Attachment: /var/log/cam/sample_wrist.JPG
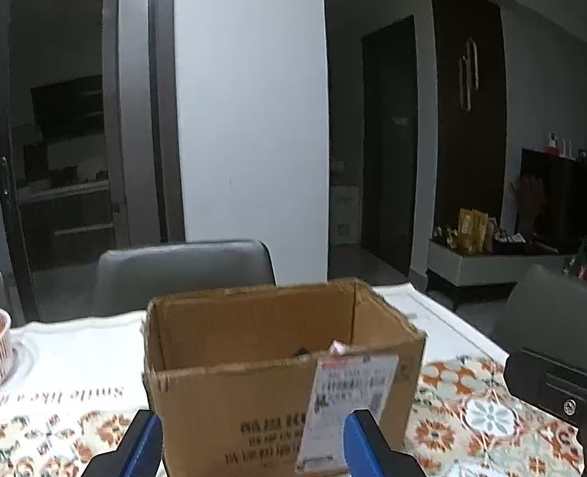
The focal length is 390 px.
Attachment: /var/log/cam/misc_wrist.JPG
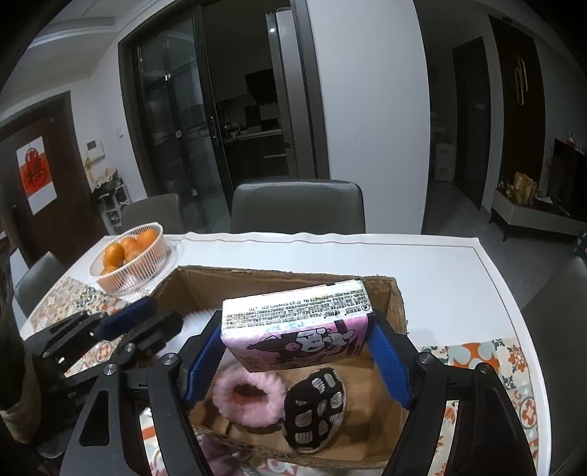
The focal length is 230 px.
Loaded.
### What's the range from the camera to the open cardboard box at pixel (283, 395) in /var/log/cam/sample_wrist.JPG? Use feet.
Close to 0.9 feet.

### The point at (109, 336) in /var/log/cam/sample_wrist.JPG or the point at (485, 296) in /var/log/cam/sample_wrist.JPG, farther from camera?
The point at (485, 296) in /var/log/cam/sample_wrist.JPG is the farther one.

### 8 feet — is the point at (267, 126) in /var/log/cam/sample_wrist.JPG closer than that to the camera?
yes

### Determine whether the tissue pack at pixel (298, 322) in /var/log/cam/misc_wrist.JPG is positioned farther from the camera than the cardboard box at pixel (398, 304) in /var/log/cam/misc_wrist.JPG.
no

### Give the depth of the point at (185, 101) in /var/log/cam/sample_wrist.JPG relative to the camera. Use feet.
Roughly 4.6 feet.

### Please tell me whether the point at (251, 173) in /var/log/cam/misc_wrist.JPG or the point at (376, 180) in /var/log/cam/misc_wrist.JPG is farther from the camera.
The point at (251, 173) in /var/log/cam/misc_wrist.JPG lies farther out.

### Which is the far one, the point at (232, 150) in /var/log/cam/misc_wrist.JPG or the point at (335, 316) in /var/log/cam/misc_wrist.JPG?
The point at (232, 150) in /var/log/cam/misc_wrist.JPG, it's more distant.

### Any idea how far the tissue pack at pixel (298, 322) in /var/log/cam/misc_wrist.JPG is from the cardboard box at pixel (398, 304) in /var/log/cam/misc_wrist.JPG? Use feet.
About 0.3 feet, straight-line.

